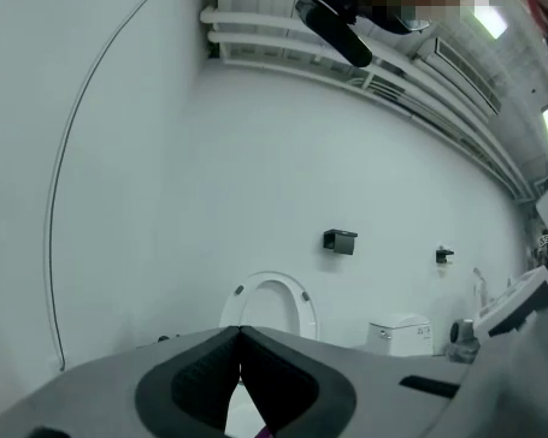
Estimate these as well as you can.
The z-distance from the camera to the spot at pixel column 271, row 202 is 112 centimeters.
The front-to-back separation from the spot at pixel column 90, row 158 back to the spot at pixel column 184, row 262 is 52 centimeters.
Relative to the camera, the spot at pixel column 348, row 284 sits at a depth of 109 centimeters.
